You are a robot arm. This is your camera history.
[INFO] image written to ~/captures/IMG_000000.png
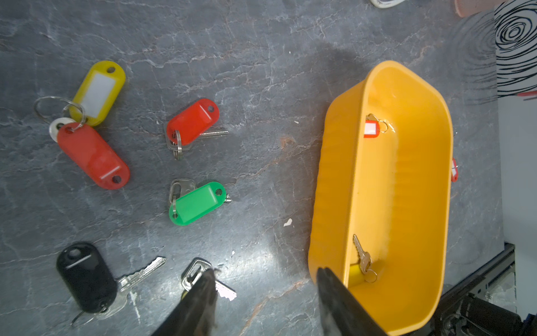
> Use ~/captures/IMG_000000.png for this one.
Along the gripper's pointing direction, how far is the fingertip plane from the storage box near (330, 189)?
About 3.7 inches along the axis.
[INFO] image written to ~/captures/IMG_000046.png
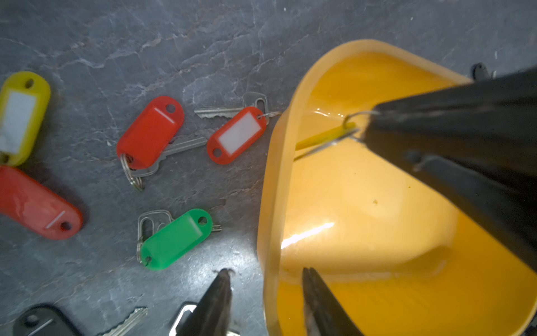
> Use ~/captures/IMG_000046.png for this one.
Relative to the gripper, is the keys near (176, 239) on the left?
yes
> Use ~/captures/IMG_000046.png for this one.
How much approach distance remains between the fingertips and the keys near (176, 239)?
Close to 1.2 inches.
